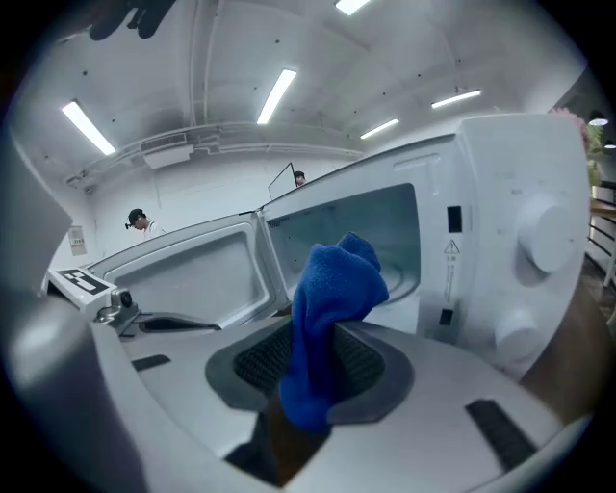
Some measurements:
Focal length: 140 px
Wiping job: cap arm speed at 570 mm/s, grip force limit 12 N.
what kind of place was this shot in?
It's an indoor room with white walls and strip lights on the ceiling.
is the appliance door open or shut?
open
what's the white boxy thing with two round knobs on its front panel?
a microwave oven
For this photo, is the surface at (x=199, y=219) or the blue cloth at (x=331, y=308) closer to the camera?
the blue cloth at (x=331, y=308)
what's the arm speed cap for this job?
The arm speed is capped at 570 mm/s.
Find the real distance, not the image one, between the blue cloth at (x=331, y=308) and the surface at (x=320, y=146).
185.2 inches
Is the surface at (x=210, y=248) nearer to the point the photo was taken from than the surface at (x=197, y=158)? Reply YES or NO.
YES
